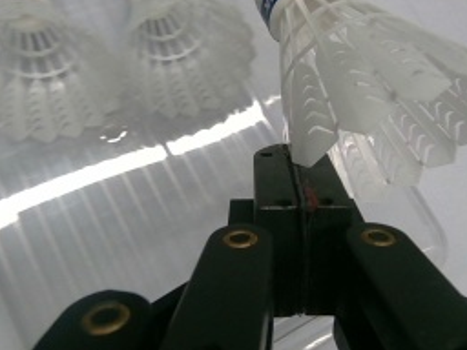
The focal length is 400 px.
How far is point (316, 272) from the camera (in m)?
0.091
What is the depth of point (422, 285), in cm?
6.7
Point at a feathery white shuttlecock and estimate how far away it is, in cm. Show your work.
Location: (192, 53)
Endpoints: (130, 51), (252, 51)
Apparent span = 252 − 130 = 122 px
Actual span ≈ 6.7 cm
Distance from the camera = focal length × actual span / apparent span = 400 × 6.7 / 122 = 22.0 cm
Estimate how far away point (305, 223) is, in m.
0.090
